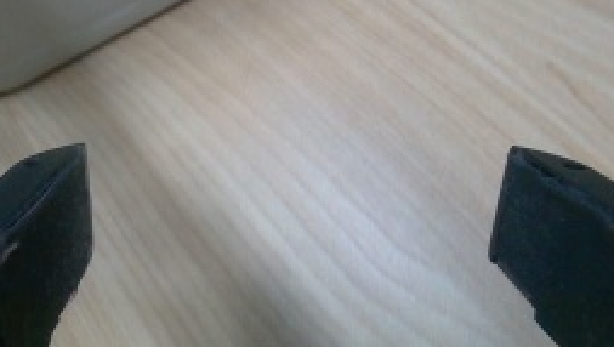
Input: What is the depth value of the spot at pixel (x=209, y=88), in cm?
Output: 21.7 cm
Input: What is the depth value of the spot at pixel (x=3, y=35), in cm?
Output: 19.9 cm
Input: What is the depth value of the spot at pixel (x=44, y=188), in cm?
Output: 7.5 cm
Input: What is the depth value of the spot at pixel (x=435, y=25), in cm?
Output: 23.1 cm
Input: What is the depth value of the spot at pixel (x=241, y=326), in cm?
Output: 16.1 cm
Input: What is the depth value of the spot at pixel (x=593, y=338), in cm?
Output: 8.0 cm
